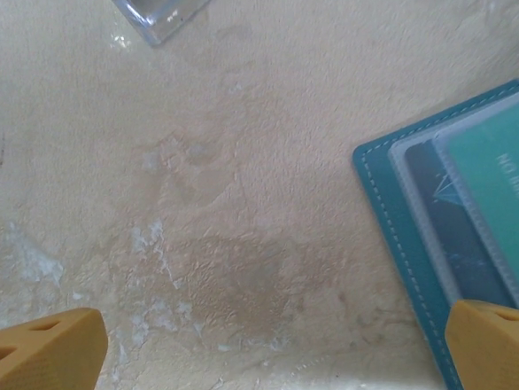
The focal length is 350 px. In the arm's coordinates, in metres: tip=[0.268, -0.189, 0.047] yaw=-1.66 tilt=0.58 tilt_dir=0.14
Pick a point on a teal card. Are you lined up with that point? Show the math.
Teal card: pixel (503, 205)
Spot straight below the gripper: (285, 297)
Gap right in the picture ≈ 0.069 m
Gap up in the picture ≈ 0.032 m
Picture right, in the arm's axes = (cos(yaw), sin(yaw)) = (cos(-1.66), sin(-1.66)) = (-0.089, -0.996)
Picture up, in the arm's axes = (-sin(yaw), cos(yaw)) = (0.996, -0.089)
Move = gap right · picture right + gap up · picture up = 0.069 · (-0.089, -0.996) + 0.032 · (0.996, -0.089) = (0.026, -0.072) m
Target = tip + move = (0.268, -0.189) + (0.026, -0.072) = (0.294, -0.261) m
Length of the move = √(0.026² + (-0.072)²) = 0.077 m
Lined up (within 0.02 m)? 0.077 ≥ 0.02, so no
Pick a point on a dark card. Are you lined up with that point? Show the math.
Dark card: pixel (450, 236)
Spot straight below the gripper: (285, 297)
Gap right in the picture ≈ 0.054 m
Gap up in the picture ≈ 0.023 m
Picture right, in the arm's axes = (cos(yaw), sin(yaw)) = (cos(-1.66), sin(-1.66)) = (-0.089, -0.996)
Picture up, in the arm's axes = (-sin(yaw), cos(yaw)) = (0.996, -0.089)
Move = gap right · picture right + gap up · picture up = 0.054 · (-0.089, -0.996) + 0.023 · (0.996, -0.089) = (0.018, -0.056) m
Target = tip + move = (0.268, -0.189) + (0.018, -0.056) = (0.286, -0.245) m
Length of the move = √(0.018² + (-0.056)²) = 0.059 m
Lined up (within 0.02 m)? 0.059 ≥ 0.02, so no
